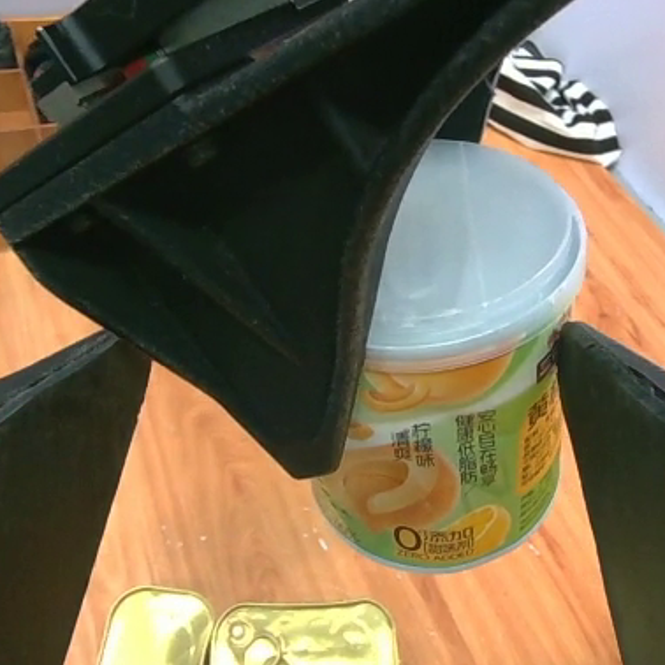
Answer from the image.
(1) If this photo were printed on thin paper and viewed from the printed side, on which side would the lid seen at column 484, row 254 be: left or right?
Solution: right
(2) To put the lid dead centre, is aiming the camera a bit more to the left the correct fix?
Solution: no
